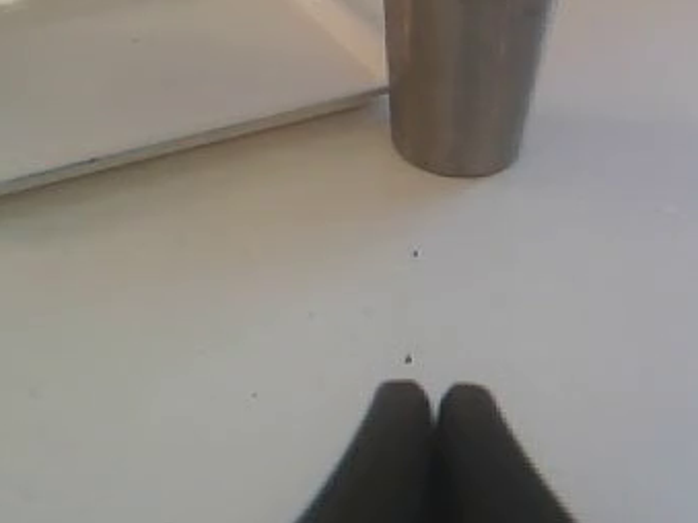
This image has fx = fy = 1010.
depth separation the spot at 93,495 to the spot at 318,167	14 centimeters.
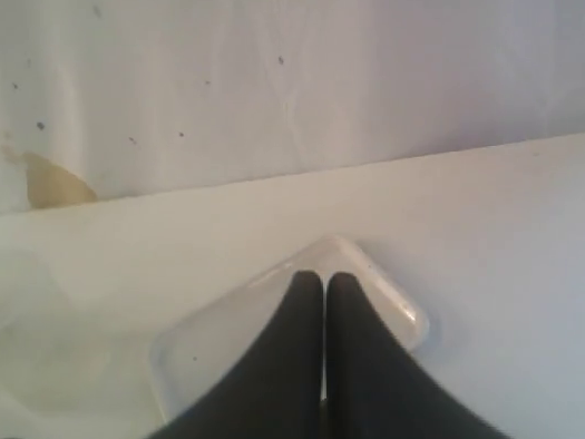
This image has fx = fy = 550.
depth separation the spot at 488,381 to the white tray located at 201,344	11 centimeters.
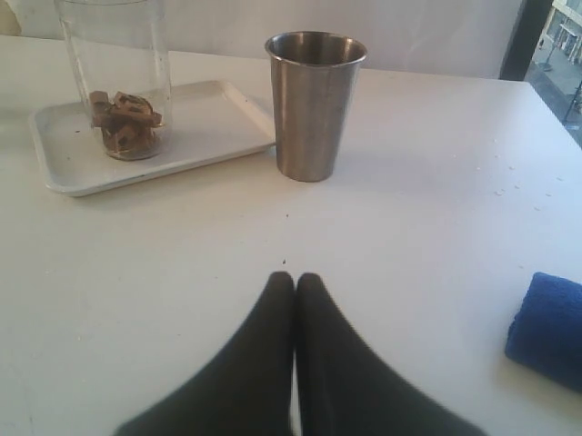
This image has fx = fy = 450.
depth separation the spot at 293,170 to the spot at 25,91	16 centimeters.
